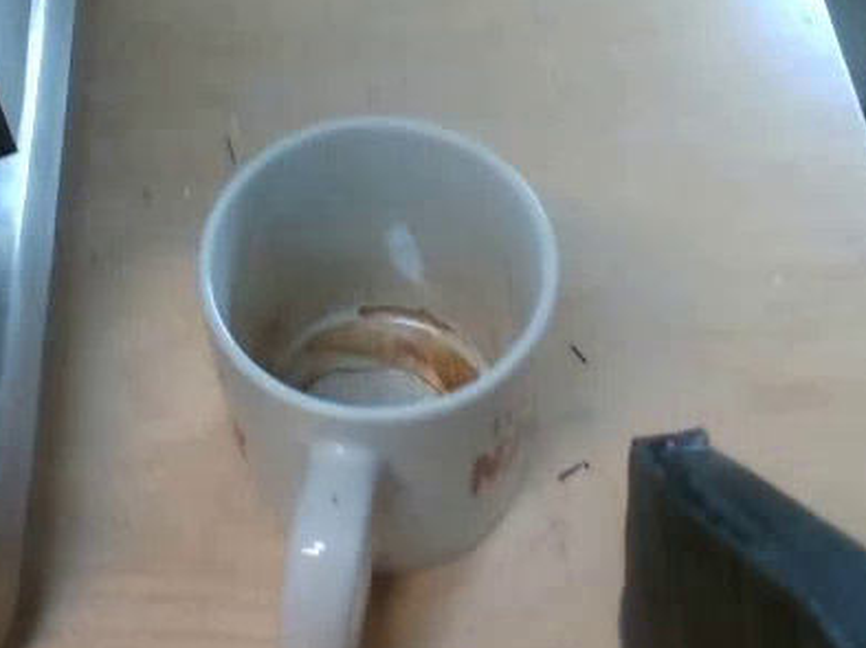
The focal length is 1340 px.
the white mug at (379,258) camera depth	36.1 centimeters
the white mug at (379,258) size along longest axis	11.7 centimeters
